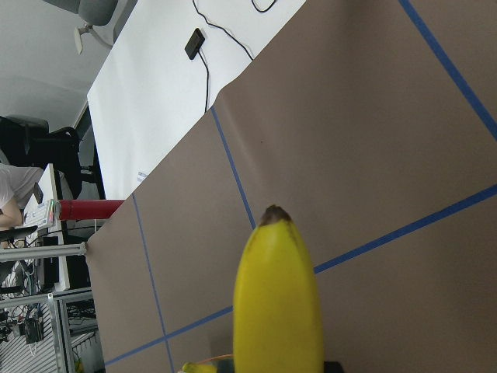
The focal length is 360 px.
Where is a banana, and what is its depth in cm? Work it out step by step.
Pixel: (276, 308)
Edge pixels: (234, 289), (316, 289)
Size in pixels = 316 - 234 = 82 px
Real size ≈ 3.2 cm
Depth = focal length · real size / size in pixels = 360 · 3.2 / 82 = 14.0 cm
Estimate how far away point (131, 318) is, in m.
1.01
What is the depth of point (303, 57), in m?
0.60
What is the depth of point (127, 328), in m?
1.03
